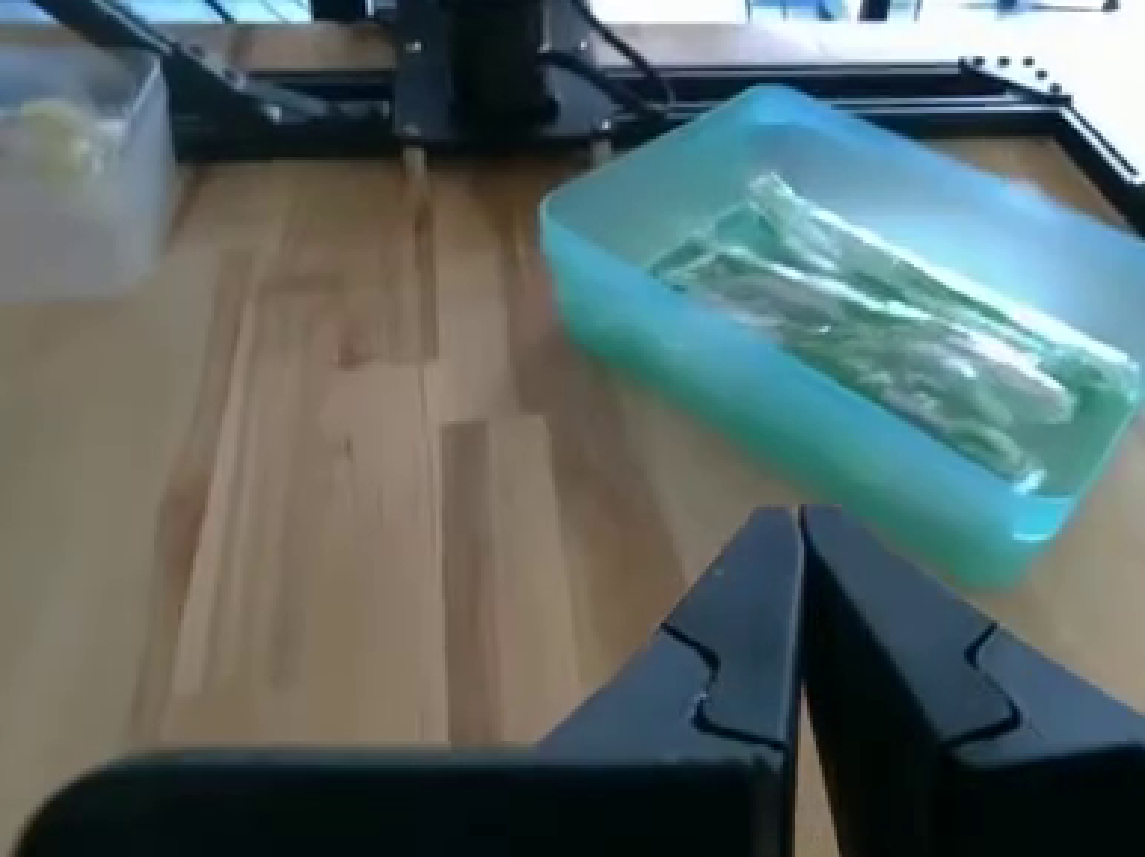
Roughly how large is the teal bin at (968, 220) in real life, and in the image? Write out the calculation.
Actual size ≈ 26.3 cm
Edges: (627, 156), (1114, 446)
Apparent size = √((1114 - 627)² + (446 - 156)²) = 567 px
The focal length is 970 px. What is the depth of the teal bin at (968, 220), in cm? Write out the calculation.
Depth = focal length × actual size / apparent size = 970 × 26.3 / 567 = 45.0 cm
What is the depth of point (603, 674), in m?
0.331
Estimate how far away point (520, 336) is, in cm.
45.4
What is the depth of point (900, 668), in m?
0.067
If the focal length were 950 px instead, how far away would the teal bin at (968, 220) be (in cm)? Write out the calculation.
Depth = focal length × actual size / apparent size = 950 × 26.3 / 567 = 44.1 cm
